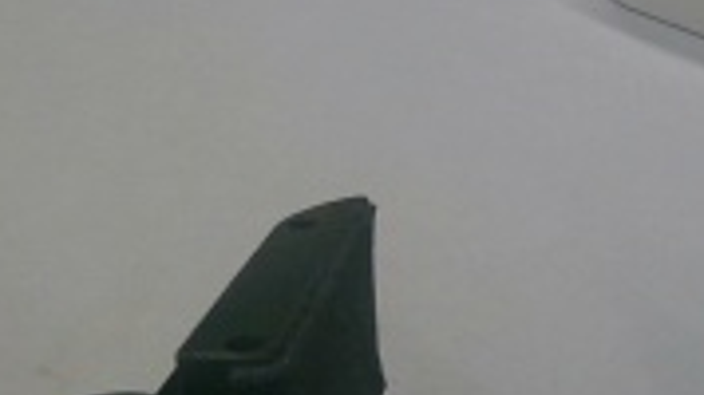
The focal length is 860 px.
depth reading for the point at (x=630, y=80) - 8.9 inches
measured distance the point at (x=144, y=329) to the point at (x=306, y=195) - 1.8 inches
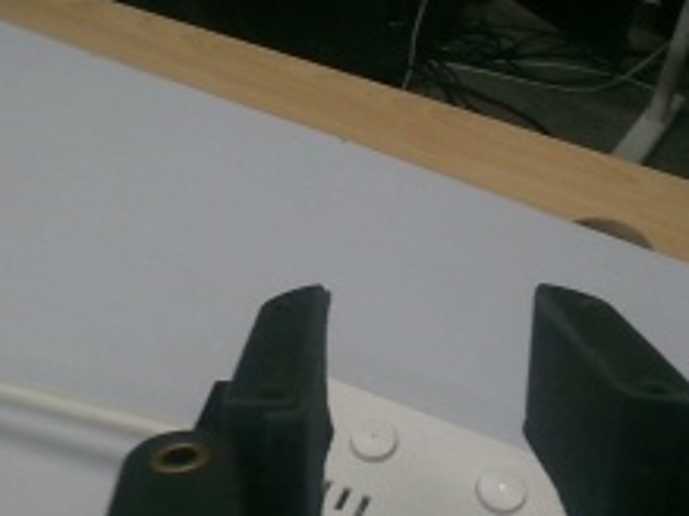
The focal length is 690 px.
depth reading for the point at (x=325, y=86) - 18.2 inches
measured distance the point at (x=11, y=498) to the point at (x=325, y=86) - 12.6 inches
